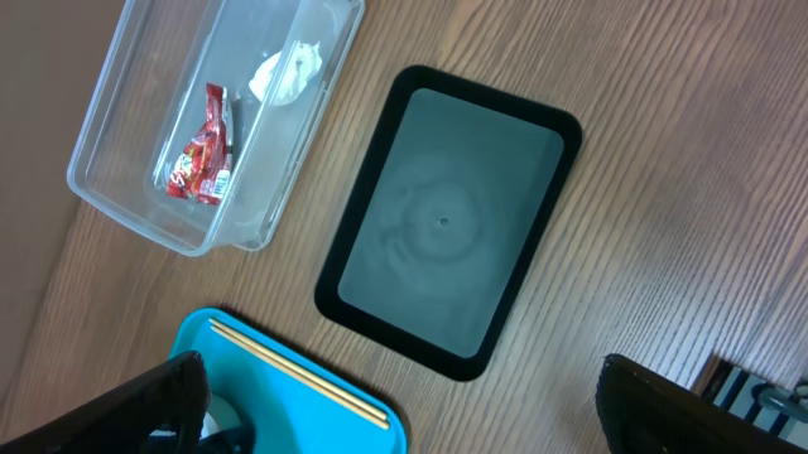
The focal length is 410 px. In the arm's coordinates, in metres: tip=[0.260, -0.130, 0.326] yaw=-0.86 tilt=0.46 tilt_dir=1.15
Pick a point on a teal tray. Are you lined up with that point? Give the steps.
Teal tray: at (304, 424)
Spot straight below the gripper: (470, 255)
Offset right in the image ≈ -0.186 m
Offset up in the image ≈ -0.199 m
Image right, in the arm's axes = (cos(yaw), sin(yaw)) = (cos(-0.86), sin(-0.86)) = (0.652, -0.758)
Image up, in the arm's axes = (-sin(yaw), cos(yaw)) = (0.758, 0.652)
Move = offset right × image right + offset up × image up = -0.186 × (0.652, -0.758) + (-0.199) × (0.758, 0.652) = (-0.272, 0.011) m
New position = tip + move = (0.260, -0.130) + (-0.272, 0.011) = (-0.012, -0.119) m
Length of the move = √((-0.272)² + 0.011²) = 0.272 m
Lined up (within 0.02 m)? 0.272 ≥ 0.02, so no
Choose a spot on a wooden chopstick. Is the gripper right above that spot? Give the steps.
Wooden chopstick: at (309, 378)
Spot straight below the gripper: (470, 255)
Offset right in the image ≈ -0.177 m
Offset up in the image ≈ -0.143 m
Image right, in the arm's axes = (cos(yaw), sin(yaw)) = (cos(-0.86), sin(-0.86)) = (0.652, -0.758)
Image up, in the arm's axes = (-sin(yaw), cos(yaw)) = (0.758, 0.652)
Move = offset right × image right + offset up × image up = -0.177 × (0.652, -0.758) + (-0.143) × (0.758, 0.652) = (-0.224, 0.041) m
New position = tip + move = (0.260, -0.130) + (-0.224, 0.041) = (0.036, -0.089) m
Length of the move = √((-0.224)² + 0.041²) = 0.228 m
Lined up (within 0.02 m)? 0.228 ≥ 0.02, so no
